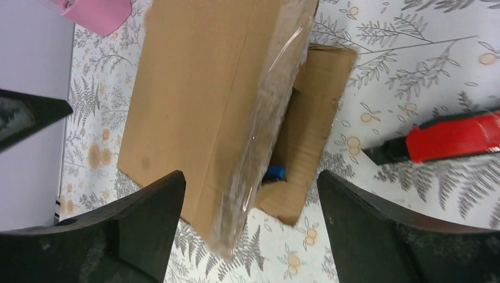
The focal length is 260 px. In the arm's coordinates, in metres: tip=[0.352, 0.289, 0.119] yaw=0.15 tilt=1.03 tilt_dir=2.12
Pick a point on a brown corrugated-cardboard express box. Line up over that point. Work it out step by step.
Brown corrugated-cardboard express box: at (203, 63)
Going straight down, the gripper lands at: (261, 174)
Gap right in the image: about -0.051 m
Gap up in the image: about 0.080 m
Image right, in the arm's axes = (cos(yaw), sin(yaw)) = (cos(0.15), sin(0.15)) = (0.989, 0.149)
Image up, in the arm's axes = (-sin(yaw), cos(yaw)) = (-0.149, 0.989)
Move = gap right * image right + gap up * image up = -0.051 * (0.989, 0.149) + 0.080 * (-0.149, 0.989) = (-0.062, 0.072) m
Goal = tip + move = (0.352, 0.289) + (-0.062, 0.072) = (0.290, 0.361) m
Distance to move = sqrt((-0.062)^2 + 0.072^2) = 0.095 m
Lined up to begin with (within 0.02 m)? 0.095 >= 0.02, so no
